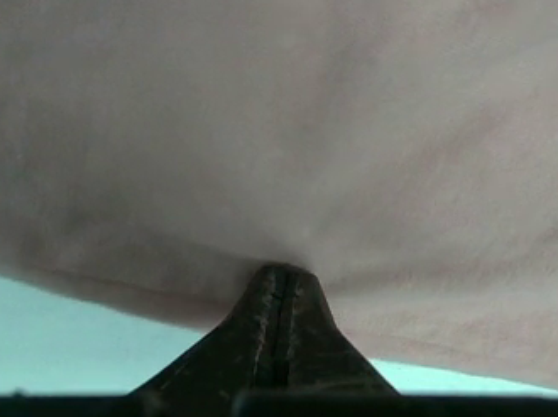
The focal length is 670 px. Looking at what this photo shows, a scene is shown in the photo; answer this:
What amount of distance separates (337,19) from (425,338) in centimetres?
8.7

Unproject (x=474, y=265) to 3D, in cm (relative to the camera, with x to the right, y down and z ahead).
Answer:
(4.5, 1.3, 15.0)

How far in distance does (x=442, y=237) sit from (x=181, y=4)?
0.242 ft

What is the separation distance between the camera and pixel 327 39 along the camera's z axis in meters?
0.121

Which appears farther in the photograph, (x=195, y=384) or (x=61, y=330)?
(x=61, y=330)

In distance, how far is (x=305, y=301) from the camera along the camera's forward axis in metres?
0.121

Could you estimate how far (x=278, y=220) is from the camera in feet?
0.466

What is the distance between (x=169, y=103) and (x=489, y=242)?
76mm

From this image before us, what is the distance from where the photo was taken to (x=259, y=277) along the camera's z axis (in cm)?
13.9

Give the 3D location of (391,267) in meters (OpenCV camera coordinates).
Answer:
(0.026, 0.013, 0.150)

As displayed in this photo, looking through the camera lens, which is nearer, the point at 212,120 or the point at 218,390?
the point at 218,390

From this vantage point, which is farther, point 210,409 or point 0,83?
point 0,83

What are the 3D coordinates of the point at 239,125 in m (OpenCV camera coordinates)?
(-0.008, -0.016, 0.130)

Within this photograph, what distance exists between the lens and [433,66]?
0.411 ft

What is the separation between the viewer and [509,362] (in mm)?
174

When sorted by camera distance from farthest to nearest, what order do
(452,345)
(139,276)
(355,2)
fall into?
(452,345) → (139,276) → (355,2)

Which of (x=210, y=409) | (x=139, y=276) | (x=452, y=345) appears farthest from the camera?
(x=452, y=345)

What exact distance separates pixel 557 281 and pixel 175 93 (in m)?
0.099

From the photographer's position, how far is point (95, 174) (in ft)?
0.443

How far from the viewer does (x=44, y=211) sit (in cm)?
13.9

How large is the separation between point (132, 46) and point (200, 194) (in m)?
0.033

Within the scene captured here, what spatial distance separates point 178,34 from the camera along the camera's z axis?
119 millimetres
